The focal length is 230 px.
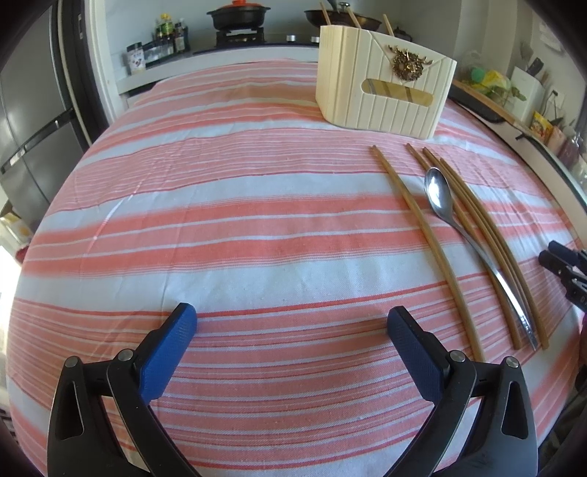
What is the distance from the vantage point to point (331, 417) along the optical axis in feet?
0.261

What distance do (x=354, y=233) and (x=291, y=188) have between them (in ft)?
0.191

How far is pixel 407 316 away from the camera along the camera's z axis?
91 millimetres

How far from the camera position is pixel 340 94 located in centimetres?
20.8

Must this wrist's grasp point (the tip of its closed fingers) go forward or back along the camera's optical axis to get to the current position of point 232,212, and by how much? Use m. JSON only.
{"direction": "forward", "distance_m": 0.019}

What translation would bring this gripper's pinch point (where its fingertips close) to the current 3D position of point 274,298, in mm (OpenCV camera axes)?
(-8, -6, -14)

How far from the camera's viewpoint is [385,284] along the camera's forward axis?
0.122 metres

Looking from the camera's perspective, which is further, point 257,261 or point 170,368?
point 257,261

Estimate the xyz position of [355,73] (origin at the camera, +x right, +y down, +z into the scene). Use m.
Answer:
(0.067, -0.178, 0.182)

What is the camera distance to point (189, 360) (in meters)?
0.093

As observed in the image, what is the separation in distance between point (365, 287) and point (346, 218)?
5.2 cm

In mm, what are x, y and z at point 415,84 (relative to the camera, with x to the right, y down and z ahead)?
(141, -180, 182)

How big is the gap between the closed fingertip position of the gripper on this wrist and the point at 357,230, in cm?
6.3

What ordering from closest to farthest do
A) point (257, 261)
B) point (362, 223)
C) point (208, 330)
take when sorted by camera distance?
point (208, 330)
point (257, 261)
point (362, 223)

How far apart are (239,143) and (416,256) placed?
0.185m

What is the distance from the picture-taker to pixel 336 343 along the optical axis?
102 mm

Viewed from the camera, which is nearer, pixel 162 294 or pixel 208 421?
pixel 208 421

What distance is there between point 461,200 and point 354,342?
0.582ft

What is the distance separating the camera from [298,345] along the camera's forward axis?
0.102 meters

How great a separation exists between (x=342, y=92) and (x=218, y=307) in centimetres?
23.9

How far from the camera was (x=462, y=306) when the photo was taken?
11.1 centimetres

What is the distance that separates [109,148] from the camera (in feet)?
0.715

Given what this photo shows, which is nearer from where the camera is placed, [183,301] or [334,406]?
[334,406]

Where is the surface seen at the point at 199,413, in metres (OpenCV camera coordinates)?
(-0.043, 0.080, 0.077)

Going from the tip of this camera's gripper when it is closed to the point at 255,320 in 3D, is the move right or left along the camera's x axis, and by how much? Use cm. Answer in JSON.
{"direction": "left", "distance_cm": 1.8}

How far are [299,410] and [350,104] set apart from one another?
272 mm

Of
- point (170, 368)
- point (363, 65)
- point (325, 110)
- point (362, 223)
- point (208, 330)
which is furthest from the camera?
point (325, 110)
